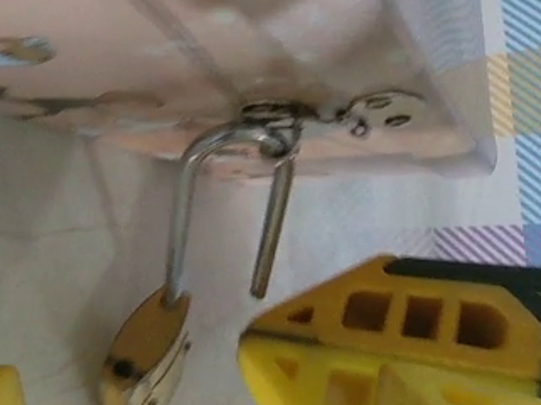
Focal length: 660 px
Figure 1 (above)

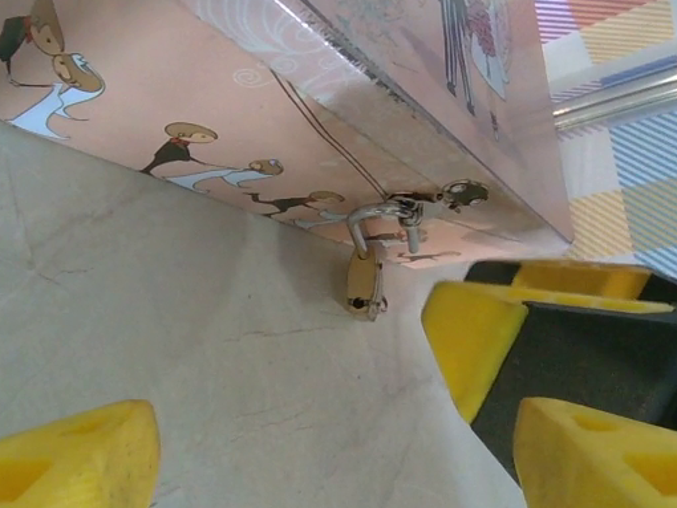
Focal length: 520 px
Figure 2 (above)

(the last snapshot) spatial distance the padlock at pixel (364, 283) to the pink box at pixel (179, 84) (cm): 13.7
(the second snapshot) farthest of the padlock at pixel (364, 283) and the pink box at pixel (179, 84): padlock
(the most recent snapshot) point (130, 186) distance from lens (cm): 15.4
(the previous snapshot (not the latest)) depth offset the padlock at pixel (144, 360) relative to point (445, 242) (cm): -55.1
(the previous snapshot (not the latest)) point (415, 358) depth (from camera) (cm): 14.1
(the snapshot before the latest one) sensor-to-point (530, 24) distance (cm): 69.1
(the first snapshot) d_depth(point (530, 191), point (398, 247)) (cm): 17.4
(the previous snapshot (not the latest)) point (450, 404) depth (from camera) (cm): 8.2
